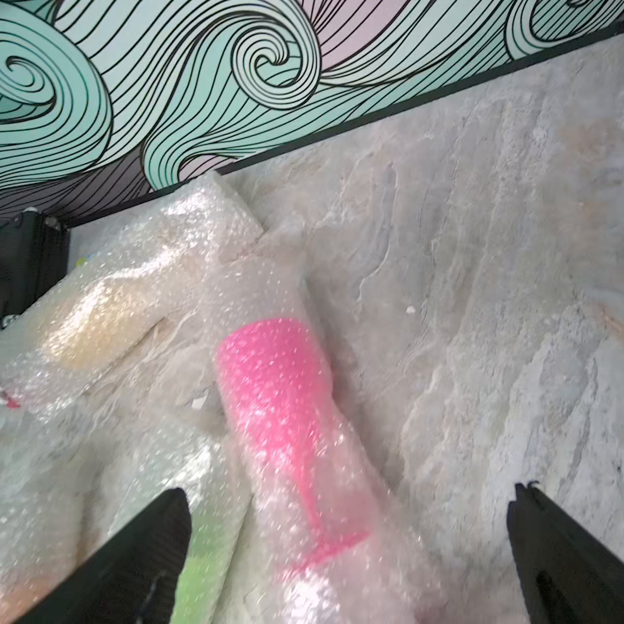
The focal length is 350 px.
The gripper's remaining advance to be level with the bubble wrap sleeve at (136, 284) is 30.3 cm.
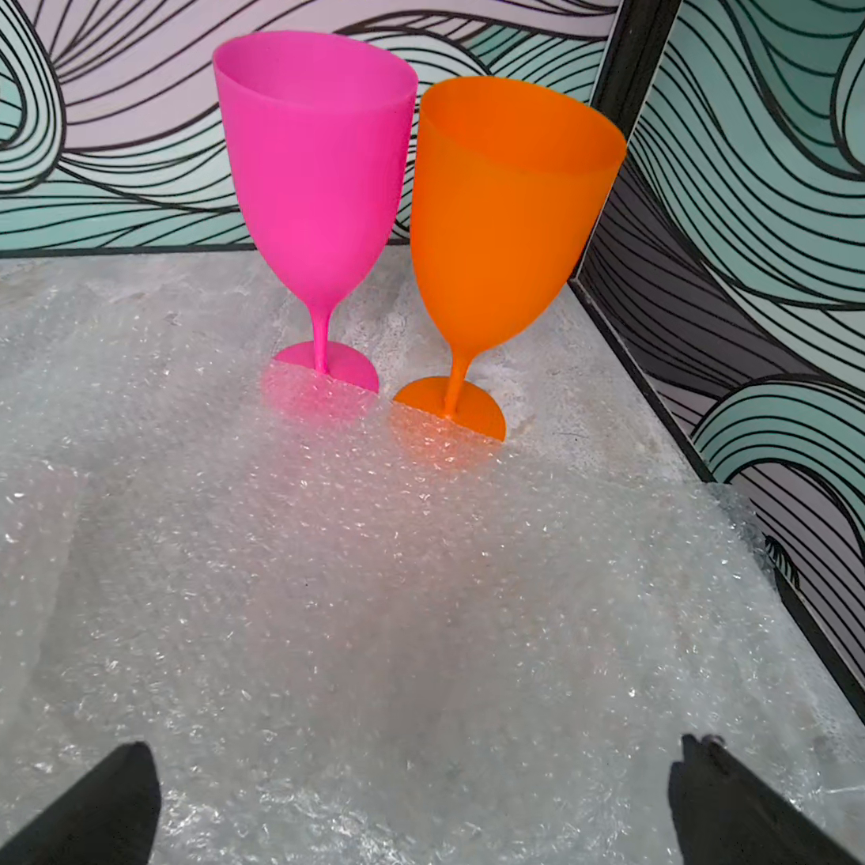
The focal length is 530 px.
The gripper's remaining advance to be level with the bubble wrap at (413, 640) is 13.1 cm.
